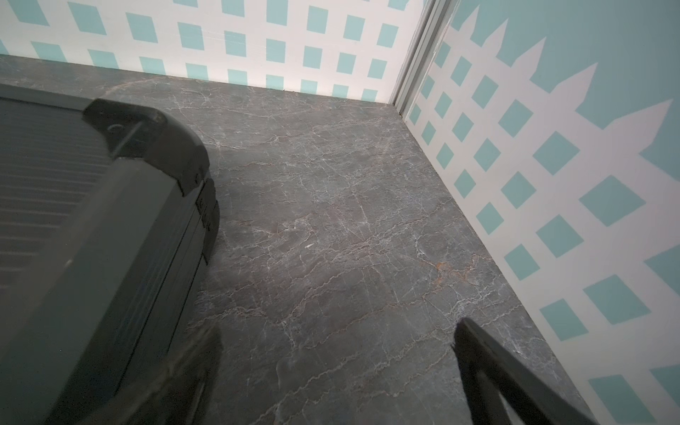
Query: How far does the arm still need to advance before the fingertips are even with the larger dark-grey case at x=55, y=220?
Result: 1.1 centimetres
Query: is the larger dark-grey case at x=55, y=220 left of the jaws
(Y/N)
Result: Y
Query: In the picture from the camera on the wrist, what's the up/down difference between the larger dark-grey case at x=55, y=220 and the gripper's direction line?
Result: up 4.5 centimetres
